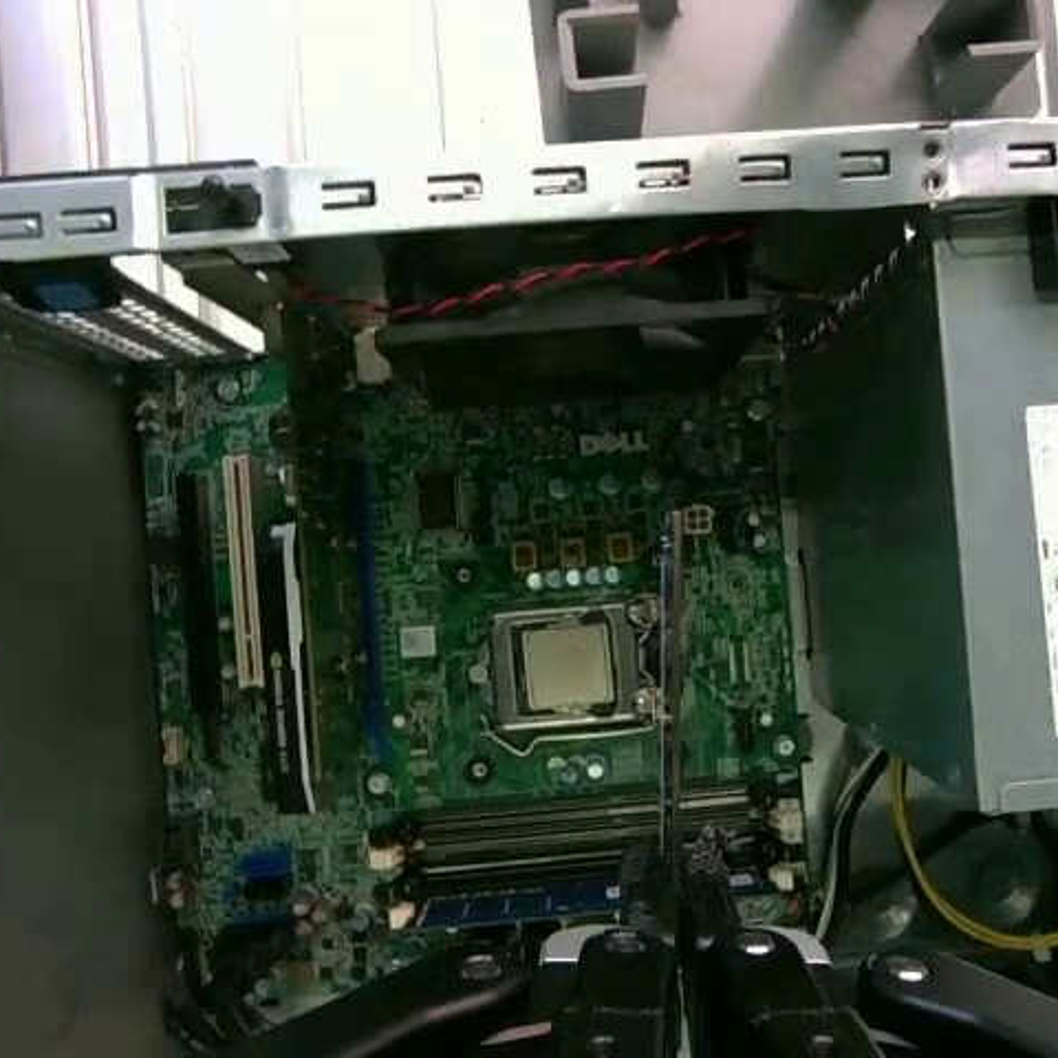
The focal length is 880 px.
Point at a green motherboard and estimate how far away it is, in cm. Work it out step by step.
Pixel: (408, 594)
Endpoints: (158, 680), (792, 649)
Size in pixels = √((792 - 158)² + (680 - 649)²) = 635 px
Actual size ≈ 24.4 cm
Depth = focal length · actual size / size in pixels = 880 · 24.4 / 635 = 33.8 cm
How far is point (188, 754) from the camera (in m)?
0.330
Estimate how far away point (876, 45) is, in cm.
35.6
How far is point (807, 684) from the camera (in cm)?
35.2
